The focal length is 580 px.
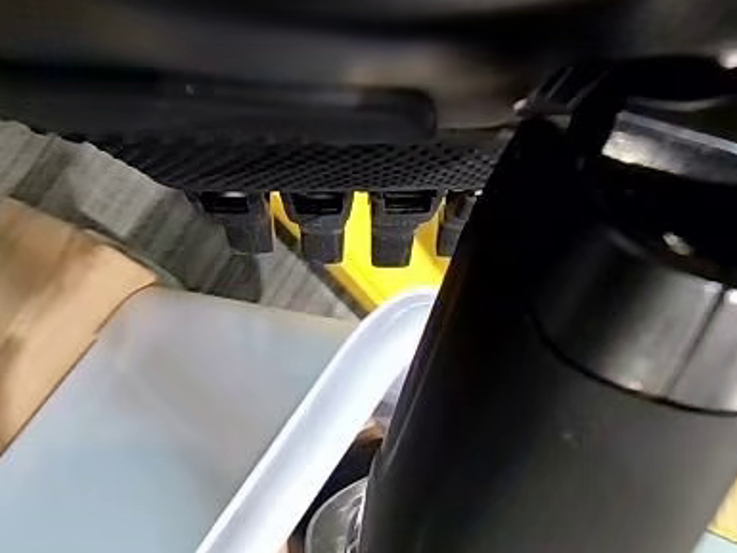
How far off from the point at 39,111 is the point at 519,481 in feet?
0.228

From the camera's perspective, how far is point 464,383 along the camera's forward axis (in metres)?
0.075

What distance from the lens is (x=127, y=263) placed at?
1.686ft

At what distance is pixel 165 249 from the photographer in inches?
29.32

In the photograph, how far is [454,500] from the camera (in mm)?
79

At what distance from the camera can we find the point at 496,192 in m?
0.073

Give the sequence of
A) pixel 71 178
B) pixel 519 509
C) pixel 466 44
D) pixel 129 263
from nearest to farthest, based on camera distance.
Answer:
pixel 466 44, pixel 519 509, pixel 129 263, pixel 71 178

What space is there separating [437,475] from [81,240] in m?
0.497

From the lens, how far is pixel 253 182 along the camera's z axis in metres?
0.104

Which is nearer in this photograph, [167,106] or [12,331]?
[167,106]

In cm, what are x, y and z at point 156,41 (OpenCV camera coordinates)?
(-1.9, -2.1, 5.3)

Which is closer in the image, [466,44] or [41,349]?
[466,44]

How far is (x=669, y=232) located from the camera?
0.061 metres

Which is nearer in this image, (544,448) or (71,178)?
(544,448)

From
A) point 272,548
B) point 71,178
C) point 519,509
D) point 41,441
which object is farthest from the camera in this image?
point 71,178

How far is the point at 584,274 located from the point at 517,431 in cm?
2.2

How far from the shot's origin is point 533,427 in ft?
0.228

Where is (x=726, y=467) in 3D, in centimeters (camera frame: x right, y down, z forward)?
(4.2, 2.3, 6.8)

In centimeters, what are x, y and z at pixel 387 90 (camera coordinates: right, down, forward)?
(0.2, -1.8, 5.8)

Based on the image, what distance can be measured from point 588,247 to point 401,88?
0.084 ft

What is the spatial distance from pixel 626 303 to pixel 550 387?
13 mm

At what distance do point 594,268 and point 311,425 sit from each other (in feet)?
0.764

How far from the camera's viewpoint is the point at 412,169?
0.095 m
